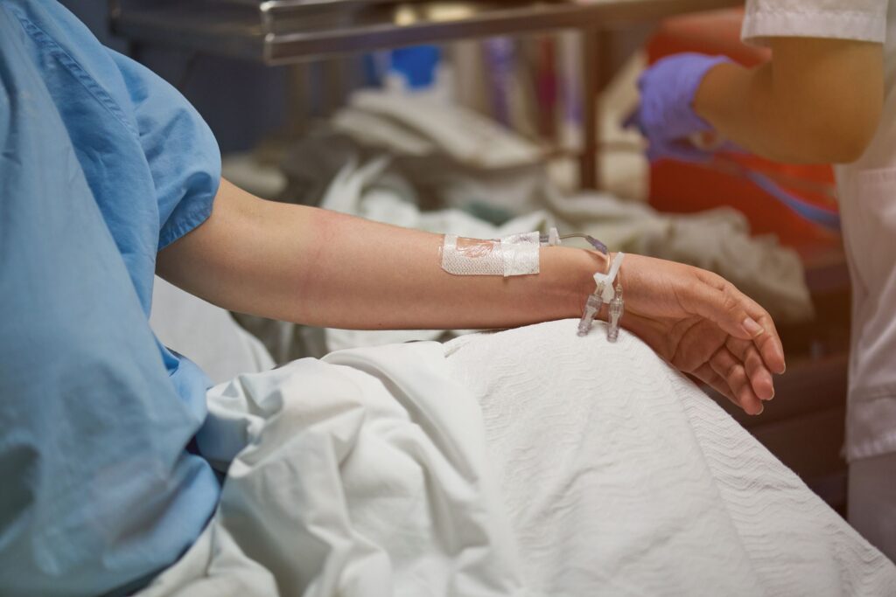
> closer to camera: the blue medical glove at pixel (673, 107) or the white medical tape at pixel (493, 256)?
the white medical tape
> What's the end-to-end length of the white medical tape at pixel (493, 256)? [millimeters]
~71 millimeters
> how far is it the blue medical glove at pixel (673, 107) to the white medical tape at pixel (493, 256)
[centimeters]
~38.7 centimeters
